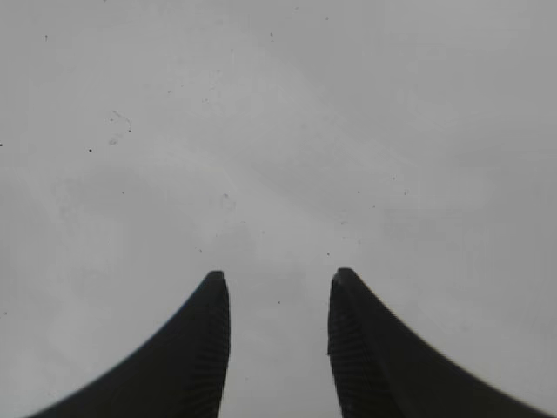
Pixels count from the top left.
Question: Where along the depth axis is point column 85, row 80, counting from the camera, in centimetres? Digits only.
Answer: 27.8

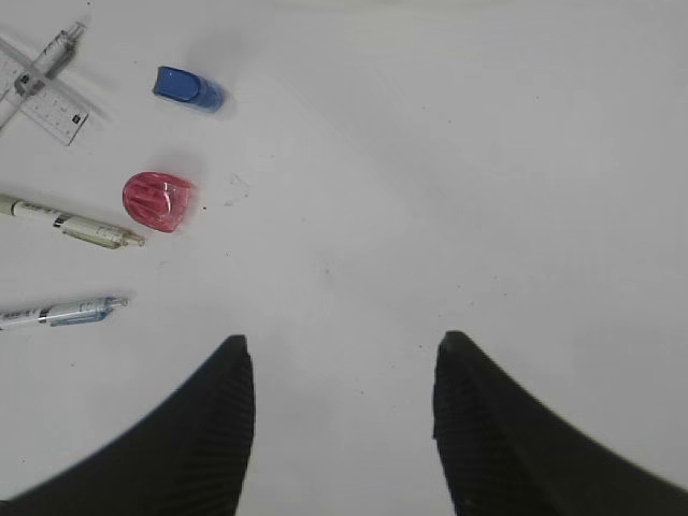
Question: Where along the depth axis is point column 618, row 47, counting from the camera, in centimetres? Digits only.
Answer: 32.6

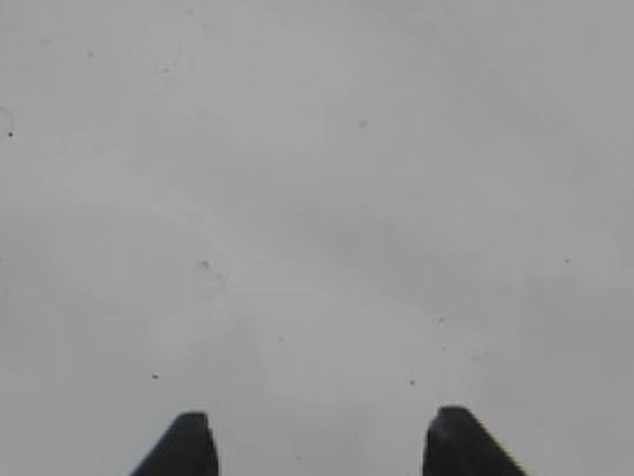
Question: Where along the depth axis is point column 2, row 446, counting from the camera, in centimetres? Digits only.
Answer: 31.4

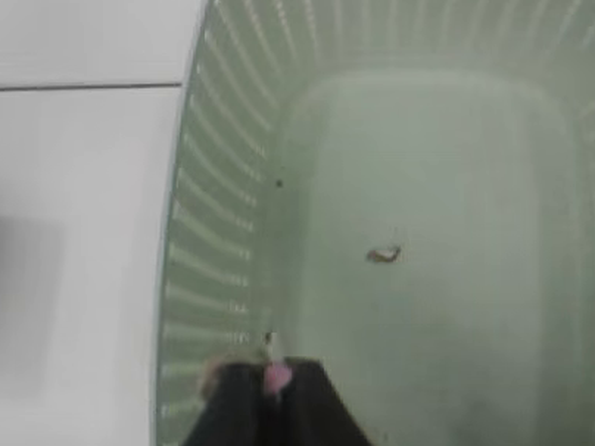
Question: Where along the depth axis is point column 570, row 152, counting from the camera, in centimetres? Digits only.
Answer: 28.8

